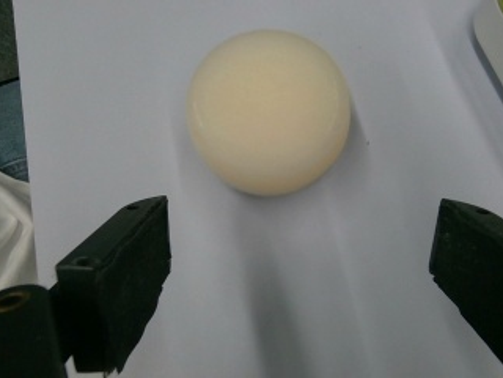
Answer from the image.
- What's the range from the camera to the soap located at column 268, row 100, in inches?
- It's 5.0 inches away.
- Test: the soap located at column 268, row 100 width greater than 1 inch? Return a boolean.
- True
